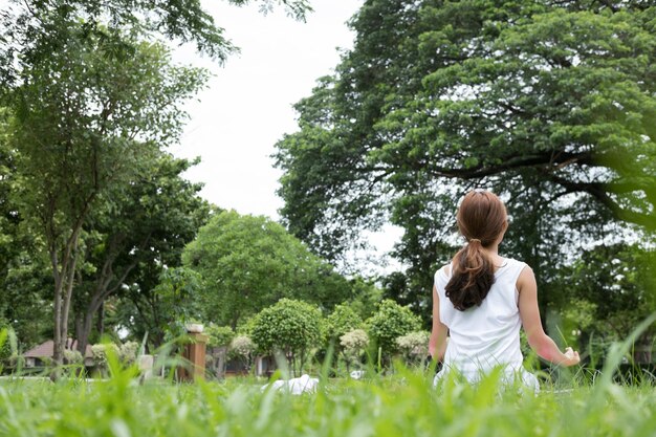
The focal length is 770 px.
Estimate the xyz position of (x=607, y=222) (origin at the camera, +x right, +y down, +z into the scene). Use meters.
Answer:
(7.16, 0.11, 19.73)

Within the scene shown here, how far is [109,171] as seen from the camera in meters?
16.4

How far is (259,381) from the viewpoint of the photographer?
1864 millimetres

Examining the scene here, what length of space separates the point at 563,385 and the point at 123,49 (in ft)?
27.8

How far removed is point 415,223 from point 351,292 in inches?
290

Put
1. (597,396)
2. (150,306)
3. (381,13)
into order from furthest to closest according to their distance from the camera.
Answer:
(150,306)
(381,13)
(597,396)

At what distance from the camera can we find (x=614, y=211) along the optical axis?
18.7 m

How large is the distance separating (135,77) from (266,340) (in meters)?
6.60

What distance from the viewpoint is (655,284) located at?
18.1 metres

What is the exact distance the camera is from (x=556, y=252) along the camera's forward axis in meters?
19.3

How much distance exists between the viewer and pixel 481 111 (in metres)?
16.3

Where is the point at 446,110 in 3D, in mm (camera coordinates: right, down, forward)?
(2470, -2241, 15977)

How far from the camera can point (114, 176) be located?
16547 millimetres

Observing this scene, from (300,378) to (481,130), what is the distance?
14.4m

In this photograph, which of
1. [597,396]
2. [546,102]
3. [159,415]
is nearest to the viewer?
[597,396]

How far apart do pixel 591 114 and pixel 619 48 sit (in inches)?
71.7

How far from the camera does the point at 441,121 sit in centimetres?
1617

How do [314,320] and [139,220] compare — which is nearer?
[314,320]

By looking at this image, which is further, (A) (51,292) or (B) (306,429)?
(A) (51,292)

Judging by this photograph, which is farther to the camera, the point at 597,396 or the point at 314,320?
the point at 314,320

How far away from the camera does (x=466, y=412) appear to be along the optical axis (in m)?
0.80

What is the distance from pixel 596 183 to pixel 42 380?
60.4ft

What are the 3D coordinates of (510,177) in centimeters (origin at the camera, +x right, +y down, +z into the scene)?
(452, -101, 1902)
